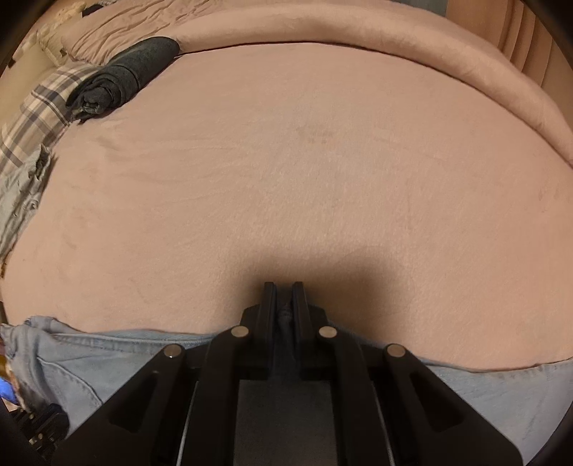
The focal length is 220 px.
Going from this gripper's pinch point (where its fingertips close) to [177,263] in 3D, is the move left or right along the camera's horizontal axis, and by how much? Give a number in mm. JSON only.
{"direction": "left", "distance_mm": 66}

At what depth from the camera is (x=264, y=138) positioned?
158 mm

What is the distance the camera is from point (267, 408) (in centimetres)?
8.7

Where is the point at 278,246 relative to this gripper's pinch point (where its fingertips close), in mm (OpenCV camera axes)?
(-6, -30, -9)

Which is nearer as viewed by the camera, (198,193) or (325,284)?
(325,284)

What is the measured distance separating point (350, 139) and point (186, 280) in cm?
15.0

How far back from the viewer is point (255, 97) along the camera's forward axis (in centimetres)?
18.8

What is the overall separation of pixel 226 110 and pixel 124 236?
14.4 centimetres

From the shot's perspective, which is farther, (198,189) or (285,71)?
(285,71)

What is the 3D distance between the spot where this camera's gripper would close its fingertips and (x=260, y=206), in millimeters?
56

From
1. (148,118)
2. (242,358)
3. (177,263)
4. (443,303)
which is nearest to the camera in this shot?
(242,358)

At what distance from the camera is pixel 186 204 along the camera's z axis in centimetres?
13.6

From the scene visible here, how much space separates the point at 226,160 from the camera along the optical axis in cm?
15.1

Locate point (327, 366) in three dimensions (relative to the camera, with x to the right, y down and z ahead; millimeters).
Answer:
(14, 44, 63)

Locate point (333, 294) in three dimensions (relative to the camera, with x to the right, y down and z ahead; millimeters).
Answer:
(24, 30, 107)

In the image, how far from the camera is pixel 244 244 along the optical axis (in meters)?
0.122

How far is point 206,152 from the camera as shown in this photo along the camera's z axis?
6.18 inches

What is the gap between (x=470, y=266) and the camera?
10.4cm

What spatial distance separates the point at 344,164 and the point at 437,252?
8.4 centimetres

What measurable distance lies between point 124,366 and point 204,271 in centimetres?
9.0

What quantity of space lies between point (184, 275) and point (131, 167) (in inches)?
5.11

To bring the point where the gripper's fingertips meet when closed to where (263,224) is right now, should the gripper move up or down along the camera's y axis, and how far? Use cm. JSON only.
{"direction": "up", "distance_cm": 4.2}

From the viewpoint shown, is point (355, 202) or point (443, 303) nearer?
point (443, 303)

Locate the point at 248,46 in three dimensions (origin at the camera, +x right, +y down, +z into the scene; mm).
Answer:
(-67, -328, 275)

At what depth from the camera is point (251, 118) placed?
0.564 feet

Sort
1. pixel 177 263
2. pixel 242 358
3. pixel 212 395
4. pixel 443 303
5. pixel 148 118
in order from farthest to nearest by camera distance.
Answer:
pixel 148 118 → pixel 177 263 → pixel 443 303 → pixel 242 358 → pixel 212 395

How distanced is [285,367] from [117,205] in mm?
173
